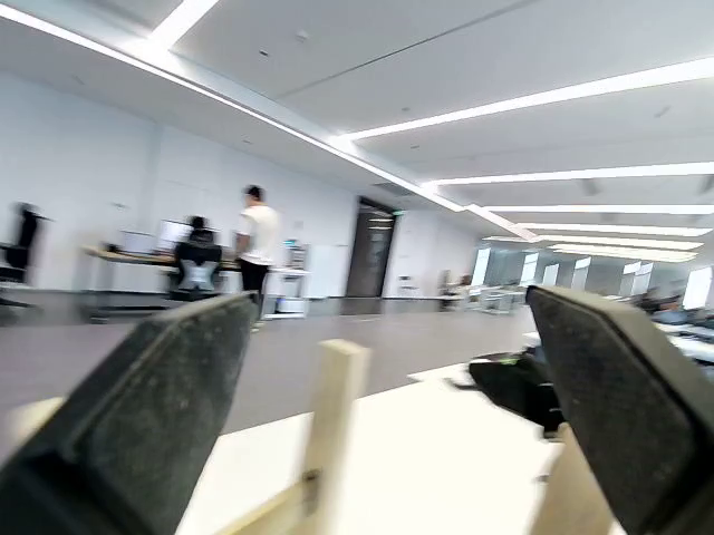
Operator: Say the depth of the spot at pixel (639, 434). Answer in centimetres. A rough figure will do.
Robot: I'd estimate 7 centimetres.
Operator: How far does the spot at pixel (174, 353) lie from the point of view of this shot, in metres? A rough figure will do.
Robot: Its depth is about 0.07 metres.
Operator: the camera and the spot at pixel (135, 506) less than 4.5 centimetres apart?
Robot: Nope.
